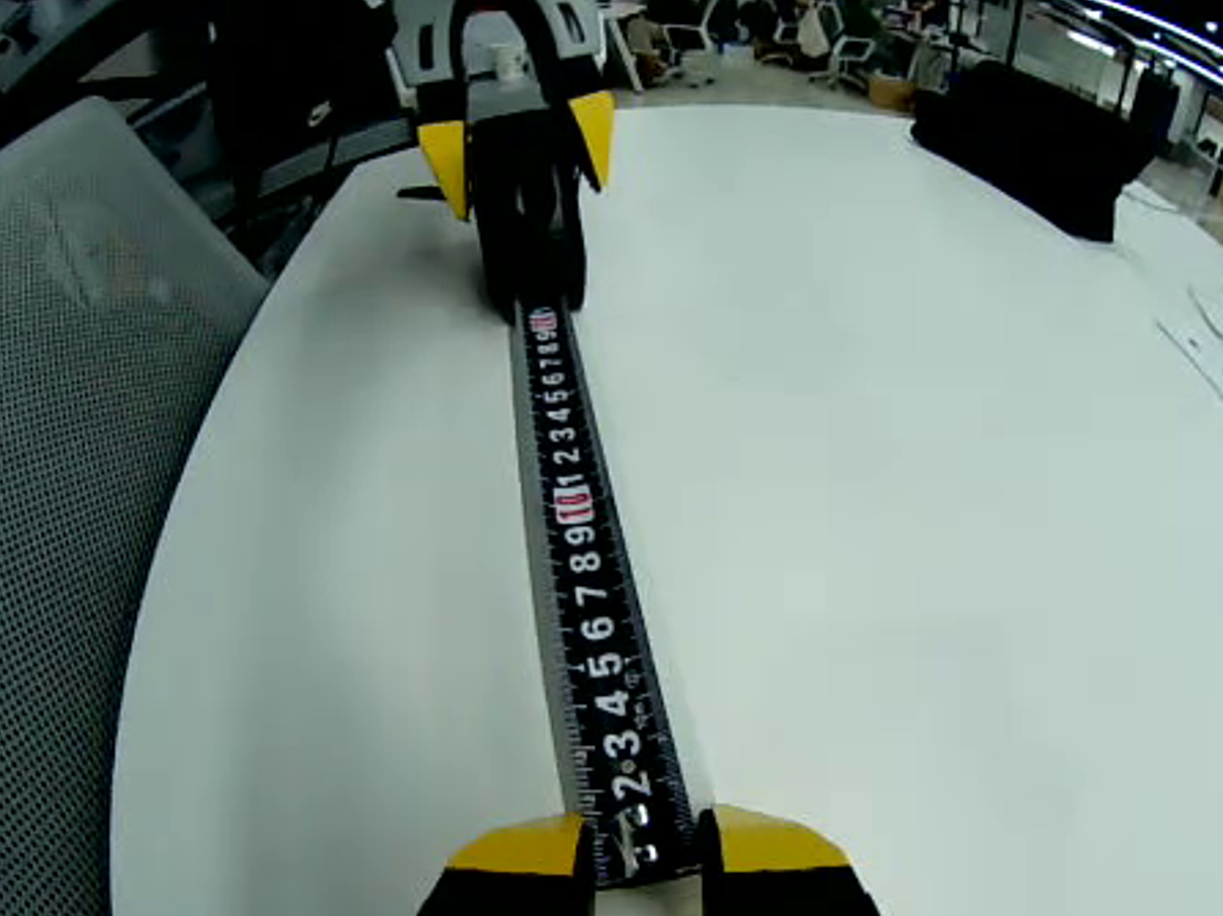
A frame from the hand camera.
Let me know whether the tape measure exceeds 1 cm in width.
yes
